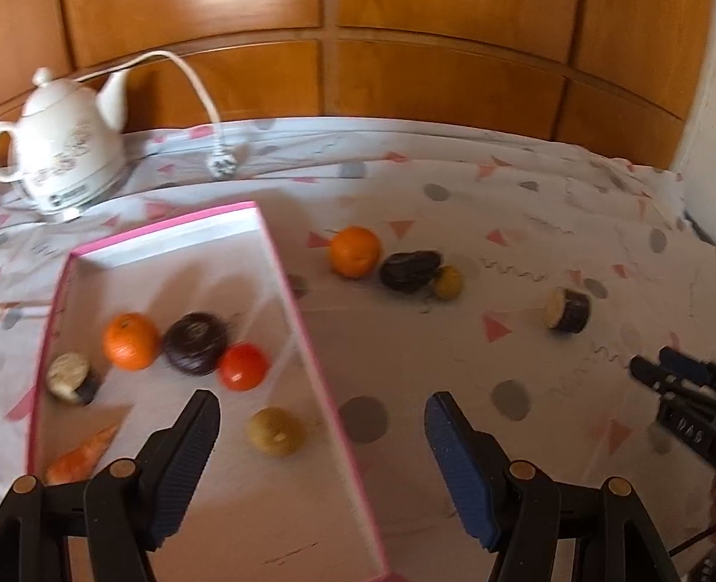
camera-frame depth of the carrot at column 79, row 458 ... 15 cm
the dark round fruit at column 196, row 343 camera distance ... 21 cm
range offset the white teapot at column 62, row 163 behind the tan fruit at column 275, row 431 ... 12 cm
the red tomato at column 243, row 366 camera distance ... 20 cm
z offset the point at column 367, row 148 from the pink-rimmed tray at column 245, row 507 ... 29 cm
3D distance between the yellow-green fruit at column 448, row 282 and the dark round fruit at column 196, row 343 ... 19 cm
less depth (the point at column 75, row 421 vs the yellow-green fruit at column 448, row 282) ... the point at column 75, row 421
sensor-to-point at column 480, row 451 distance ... 8 cm
